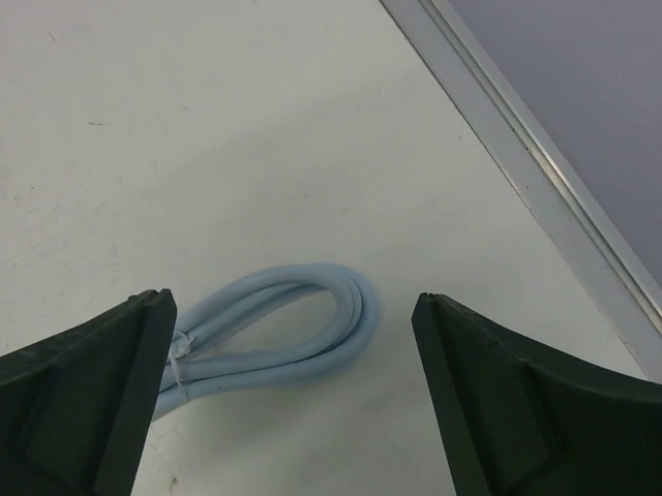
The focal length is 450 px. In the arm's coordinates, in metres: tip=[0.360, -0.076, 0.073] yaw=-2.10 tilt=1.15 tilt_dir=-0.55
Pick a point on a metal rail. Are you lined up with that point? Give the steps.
Metal rail: at (541, 176)
Where the gripper would land, going straight down: (286, 324)
Error right in the picture ≈ 0.147 m
Error up in the picture ≈ 0.089 m
Picture right, in the arm's axes = (cos(yaw), sin(yaw)) = (cos(-2.10), sin(-2.10)) = (-0.505, -0.863)
Picture up, in the arm's axes = (-sin(yaw), cos(yaw)) = (0.863, -0.505)
Move = error right × picture right + error up × picture up = 0.147 × (-0.505, -0.863) + 0.089 × (0.863, -0.505) = (0.003, -0.172) m
Target = tip + move = (0.360, -0.076) + (0.003, -0.172) = (0.363, -0.248) m
Distance to move = √(0.003² + (-0.172)²) = 0.172 m
Lined up (within 0.02 m)? 0.172 ≥ 0.02, so no
